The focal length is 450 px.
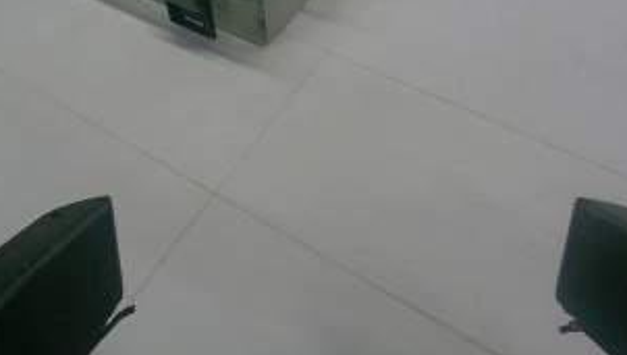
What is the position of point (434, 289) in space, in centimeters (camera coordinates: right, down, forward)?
(4.5, 4.2, 17.0)

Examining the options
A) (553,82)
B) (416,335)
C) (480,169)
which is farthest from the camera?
(553,82)

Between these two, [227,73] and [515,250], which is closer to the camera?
[515,250]

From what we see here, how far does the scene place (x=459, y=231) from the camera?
0.181 metres

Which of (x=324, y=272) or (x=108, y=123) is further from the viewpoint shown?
(x=108, y=123)

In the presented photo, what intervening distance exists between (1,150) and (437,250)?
20.0cm

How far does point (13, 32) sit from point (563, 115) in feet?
0.927

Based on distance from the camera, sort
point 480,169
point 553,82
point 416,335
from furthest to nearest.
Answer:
point 553,82
point 480,169
point 416,335

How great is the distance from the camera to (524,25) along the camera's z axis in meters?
0.234

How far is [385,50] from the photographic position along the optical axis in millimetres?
227

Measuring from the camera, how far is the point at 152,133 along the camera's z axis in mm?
206

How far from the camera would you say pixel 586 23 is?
234 millimetres

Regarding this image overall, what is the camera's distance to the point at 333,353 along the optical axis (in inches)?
6.27

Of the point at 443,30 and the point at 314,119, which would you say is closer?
the point at 314,119

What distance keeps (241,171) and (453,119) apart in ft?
0.321

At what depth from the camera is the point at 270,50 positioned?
22.9 cm

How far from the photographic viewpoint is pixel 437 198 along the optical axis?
188mm

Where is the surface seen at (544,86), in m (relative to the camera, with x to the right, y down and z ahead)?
(0.107, -0.042, 0.215)

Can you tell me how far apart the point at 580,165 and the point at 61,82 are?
9.65 inches

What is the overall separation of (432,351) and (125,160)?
15.0 cm

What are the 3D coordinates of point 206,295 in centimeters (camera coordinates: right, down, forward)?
(-4.1, 4.5, 17.0)

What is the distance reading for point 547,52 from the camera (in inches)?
8.85
